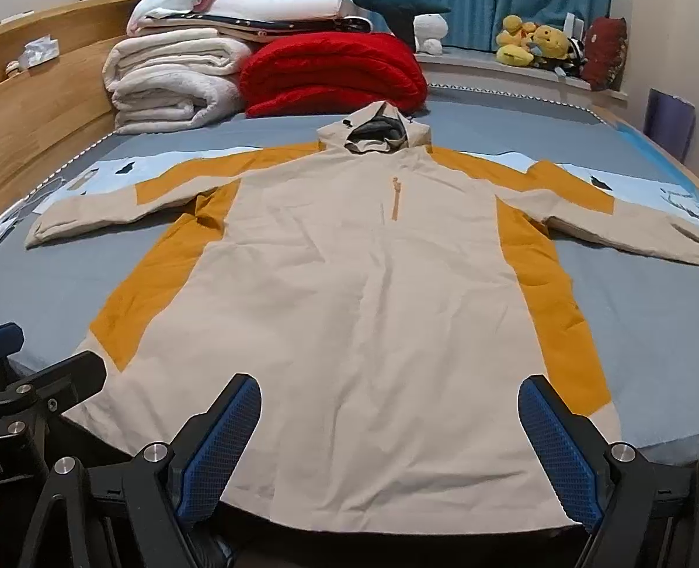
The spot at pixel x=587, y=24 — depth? 1321 mm
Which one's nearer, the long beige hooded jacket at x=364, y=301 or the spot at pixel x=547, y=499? the spot at pixel x=547, y=499
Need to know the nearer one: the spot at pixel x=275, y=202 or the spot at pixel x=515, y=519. the spot at pixel x=515, y=519
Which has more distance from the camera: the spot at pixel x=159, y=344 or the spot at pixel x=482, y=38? the spot at pixel x=482, y=38
